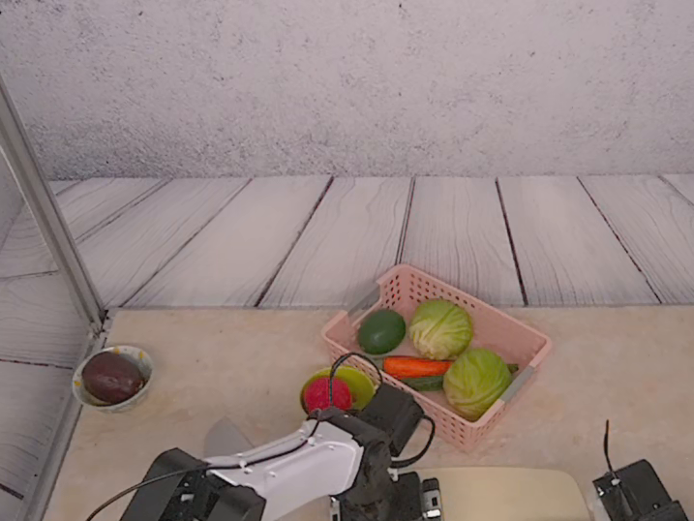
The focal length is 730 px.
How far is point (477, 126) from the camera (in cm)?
101.9
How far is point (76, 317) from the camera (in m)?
1.243
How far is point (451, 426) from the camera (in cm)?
102.3
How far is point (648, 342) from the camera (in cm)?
119.3
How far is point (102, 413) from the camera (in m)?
1.069
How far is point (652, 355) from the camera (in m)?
1.176
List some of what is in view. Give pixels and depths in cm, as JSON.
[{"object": "patterned ceramic bowl", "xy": [141, 356], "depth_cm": 111.8}, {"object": "dark green avocado", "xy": [380, 330], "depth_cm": 115.0}, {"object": "orange carrot", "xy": [398, 366], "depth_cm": 112.0}, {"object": "dark brown fruit", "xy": [109, 376], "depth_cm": 106.5}]
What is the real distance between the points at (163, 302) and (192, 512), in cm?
78.0
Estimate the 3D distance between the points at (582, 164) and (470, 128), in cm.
17.4
